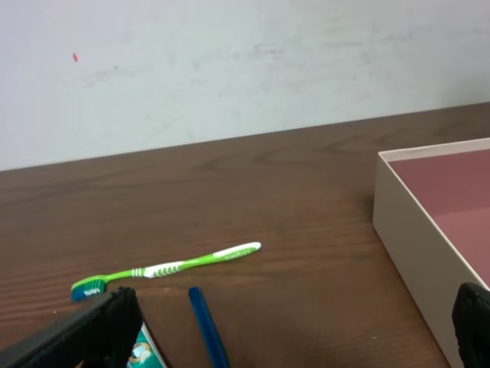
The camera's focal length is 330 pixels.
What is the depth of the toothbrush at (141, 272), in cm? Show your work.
Actual span ≈ 18.0 cm
Opposite edges: (72, 292), (255, 242)
Span in the image = sqrt((255 - 72)^2 + (292 - 242)^2) = 190 px
Distance = focal length * actual span / span in the image = 330 * 18.0 / 190 = 31.3 cm
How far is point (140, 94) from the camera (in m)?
0.546
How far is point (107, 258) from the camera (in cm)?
36.0
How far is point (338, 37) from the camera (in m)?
0.553
